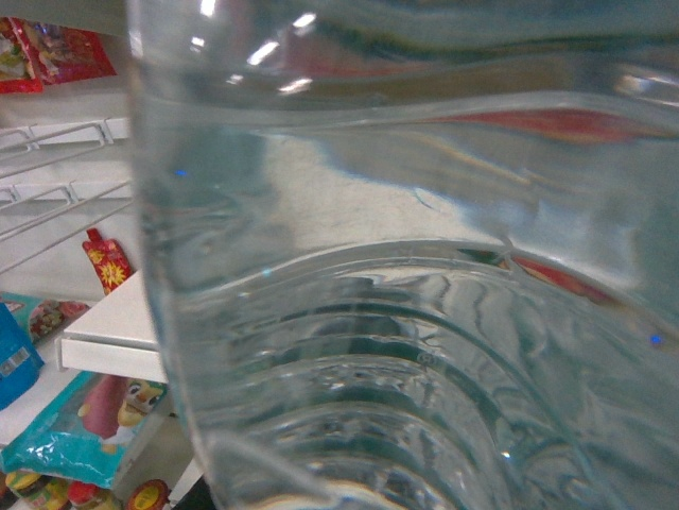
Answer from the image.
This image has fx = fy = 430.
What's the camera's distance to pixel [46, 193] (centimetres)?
68.4 cm

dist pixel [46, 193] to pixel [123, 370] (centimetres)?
46.2 cm

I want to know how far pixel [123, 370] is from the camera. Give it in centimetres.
39.0 cm

